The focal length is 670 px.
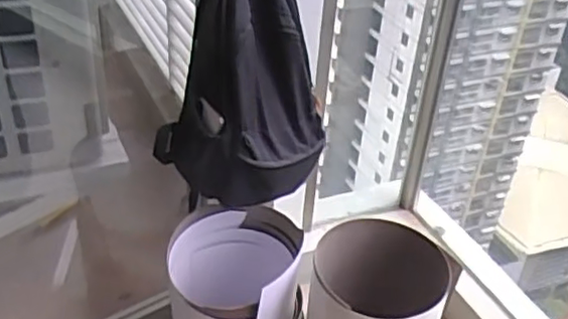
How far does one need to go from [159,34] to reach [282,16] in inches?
45.55

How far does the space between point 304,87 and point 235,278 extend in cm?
42.8

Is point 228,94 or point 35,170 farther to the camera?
point 35,170

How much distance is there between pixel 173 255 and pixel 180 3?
3.154 feet

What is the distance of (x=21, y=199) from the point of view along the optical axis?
5.099ft

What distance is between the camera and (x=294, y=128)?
3.986ft

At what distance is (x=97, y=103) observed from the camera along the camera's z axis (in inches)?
60.94

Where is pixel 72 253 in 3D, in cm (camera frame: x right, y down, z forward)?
(-53.2, 23.6, 167.9)

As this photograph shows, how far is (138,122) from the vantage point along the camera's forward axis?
1.681 metres

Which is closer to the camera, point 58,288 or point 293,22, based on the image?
point 293,22

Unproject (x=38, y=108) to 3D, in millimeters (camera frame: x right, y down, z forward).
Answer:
(-517, -107, 1433)

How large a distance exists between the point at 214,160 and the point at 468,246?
91.4 centimetres

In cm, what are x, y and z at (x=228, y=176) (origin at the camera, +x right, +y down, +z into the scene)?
(-9.9, 3.1, 118.5)

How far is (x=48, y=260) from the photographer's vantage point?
5.619 feet

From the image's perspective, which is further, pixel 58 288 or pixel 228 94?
pixel 58 288

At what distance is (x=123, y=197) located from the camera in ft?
5.356

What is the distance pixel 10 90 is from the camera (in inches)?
55.01

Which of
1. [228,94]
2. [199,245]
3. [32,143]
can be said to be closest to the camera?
[228,94]

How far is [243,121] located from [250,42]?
132 mm

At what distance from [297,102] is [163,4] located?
1056 millimetres

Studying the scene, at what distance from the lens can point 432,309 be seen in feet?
3.556

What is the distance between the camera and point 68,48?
2551 millimetres

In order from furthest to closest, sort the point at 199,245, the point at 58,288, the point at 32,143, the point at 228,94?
the point at 58,288 → the point at 32,143 → the point at 199,245 → the point at 228,94
